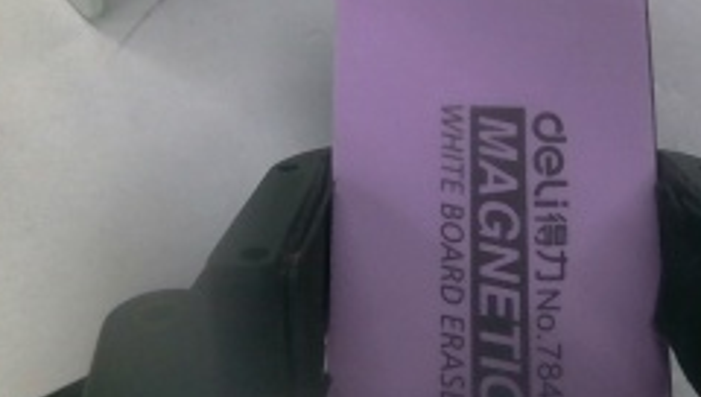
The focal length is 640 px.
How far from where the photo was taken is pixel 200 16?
147mm

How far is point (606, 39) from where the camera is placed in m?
0.081

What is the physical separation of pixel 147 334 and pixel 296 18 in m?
0.097

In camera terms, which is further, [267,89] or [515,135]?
[267,89]

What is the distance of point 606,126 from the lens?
0.080 metres

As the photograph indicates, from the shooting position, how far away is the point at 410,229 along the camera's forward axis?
3.21 inches

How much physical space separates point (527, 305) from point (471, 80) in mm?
30

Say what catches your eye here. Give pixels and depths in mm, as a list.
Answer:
- purple whiteboard eraser [495,232]: 80 mm

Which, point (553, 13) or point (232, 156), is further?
point (232, 156)

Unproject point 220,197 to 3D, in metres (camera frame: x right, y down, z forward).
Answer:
(-0.027, -0.001, 0.139)

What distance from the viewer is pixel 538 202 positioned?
8.0 cm

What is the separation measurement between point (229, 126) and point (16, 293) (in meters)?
0.053

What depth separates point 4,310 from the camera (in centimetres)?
13.8

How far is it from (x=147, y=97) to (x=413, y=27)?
0.080 metres

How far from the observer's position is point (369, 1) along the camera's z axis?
0.085 meters

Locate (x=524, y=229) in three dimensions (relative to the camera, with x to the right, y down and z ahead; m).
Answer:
(0.022, 0.004, 0.080)

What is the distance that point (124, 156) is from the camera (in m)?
0.142
